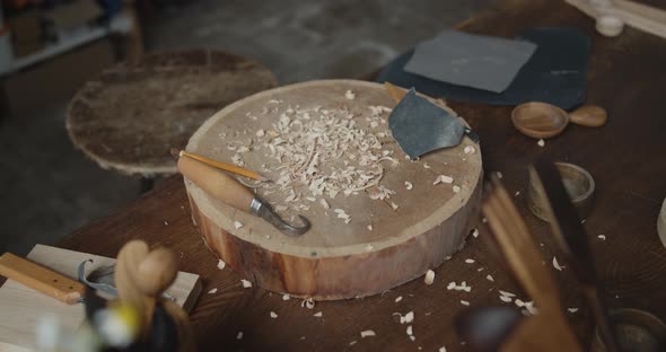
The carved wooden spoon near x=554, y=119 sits 1255 mm from the camera.
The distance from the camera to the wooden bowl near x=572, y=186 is 1140 mm.
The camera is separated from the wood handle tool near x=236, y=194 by 1009 mm.
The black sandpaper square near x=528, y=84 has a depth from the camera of 1341 mm.
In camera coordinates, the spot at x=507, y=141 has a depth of 1244 mm.
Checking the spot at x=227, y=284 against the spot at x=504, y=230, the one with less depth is the spot at x=504, y=230.
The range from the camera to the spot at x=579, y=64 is 1387 mm.
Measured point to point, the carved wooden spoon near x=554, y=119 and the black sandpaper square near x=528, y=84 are 103 mm apart.
